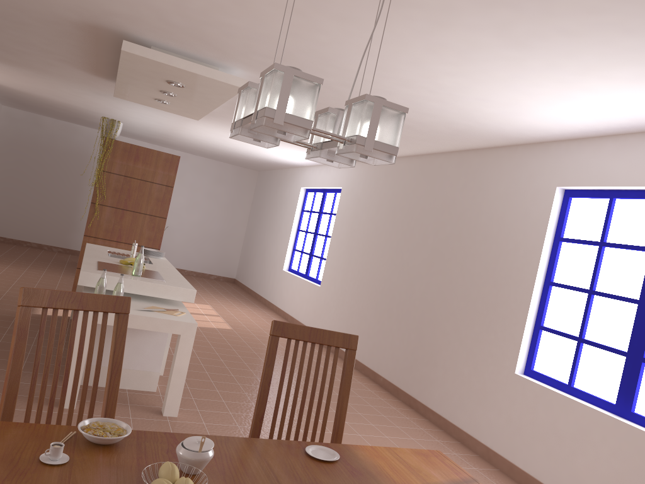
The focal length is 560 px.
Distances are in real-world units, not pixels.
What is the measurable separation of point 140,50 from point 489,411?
373cm

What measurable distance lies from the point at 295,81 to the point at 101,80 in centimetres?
546

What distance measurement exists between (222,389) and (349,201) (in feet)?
11.9

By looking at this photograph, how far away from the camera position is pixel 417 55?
3110 millimetres

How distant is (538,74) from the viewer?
299 centimetres

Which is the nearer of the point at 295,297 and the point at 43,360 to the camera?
the point at 43,360

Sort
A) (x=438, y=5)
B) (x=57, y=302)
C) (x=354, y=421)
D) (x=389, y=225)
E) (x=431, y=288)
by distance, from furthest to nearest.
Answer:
(x=389, y=225) → (x=431, y=288) → (x=354, y=421) → (x=438, y=5) → (x=57, y=302)

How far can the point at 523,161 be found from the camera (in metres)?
4.57

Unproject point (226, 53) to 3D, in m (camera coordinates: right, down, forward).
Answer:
(-0.67, -1.31, 3.88)

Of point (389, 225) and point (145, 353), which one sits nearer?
point (145, 353)

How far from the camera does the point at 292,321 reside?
855cm

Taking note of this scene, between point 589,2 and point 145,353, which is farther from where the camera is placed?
point 145,353

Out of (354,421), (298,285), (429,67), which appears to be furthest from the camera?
(298,285)

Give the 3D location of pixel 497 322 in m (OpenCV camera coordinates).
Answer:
(1.40, 0.64, 4.47)

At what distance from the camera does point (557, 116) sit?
365 centimetres

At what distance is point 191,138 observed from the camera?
9013mm

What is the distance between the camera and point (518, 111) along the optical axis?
3744mm

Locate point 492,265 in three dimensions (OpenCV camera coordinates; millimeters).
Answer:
(1416, 197, 4661)

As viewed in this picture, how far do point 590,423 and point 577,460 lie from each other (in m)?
0.26

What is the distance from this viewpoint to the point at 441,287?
207 inches

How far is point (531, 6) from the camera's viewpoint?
89.9 inches

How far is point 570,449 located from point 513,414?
0.55m

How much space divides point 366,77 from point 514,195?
170cm
